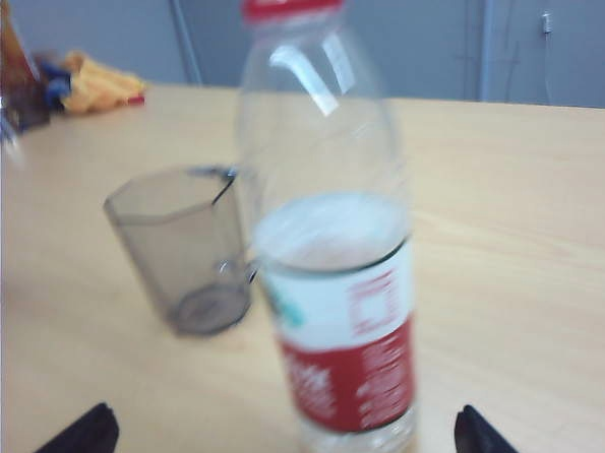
quick check: the mug left or right of the tool tip
Left
How far apart are the fingertips and the bottle, in cm? Round it.
7 centimetres
How far forward, along the gripper's axis, is the mug from the tips of the jaws, in cm? Round it.
18 centimetres
